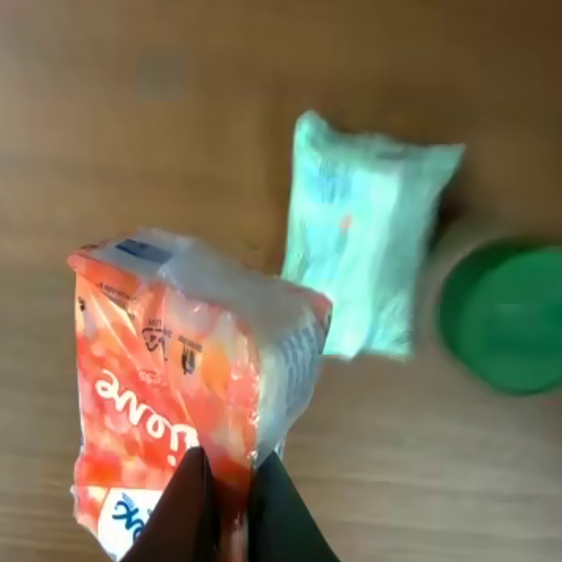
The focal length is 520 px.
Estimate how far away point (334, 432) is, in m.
0.325
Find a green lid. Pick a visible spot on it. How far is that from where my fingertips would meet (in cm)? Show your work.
Where the fingertips would meet: pixel (231, 472), depth ≈ 9.5 cm
Green lid: pixel (523, 314), depth ≈ 21.5 cm
Forward = object depth - fingertip depth = 21.5 - 9.5 = 12.0 cm
Right of the fingertips ≈ 12.2 cm
Down from the fingertips ≈ -2.2 cm
Distance = √(forward² + right² + down²) = √(12.0² + 12.2² + (-2.2)²) = 17.3 cm
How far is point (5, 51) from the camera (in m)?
0.263
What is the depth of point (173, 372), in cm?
9.6
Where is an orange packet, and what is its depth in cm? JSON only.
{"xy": [174, 394], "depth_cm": 9.9}
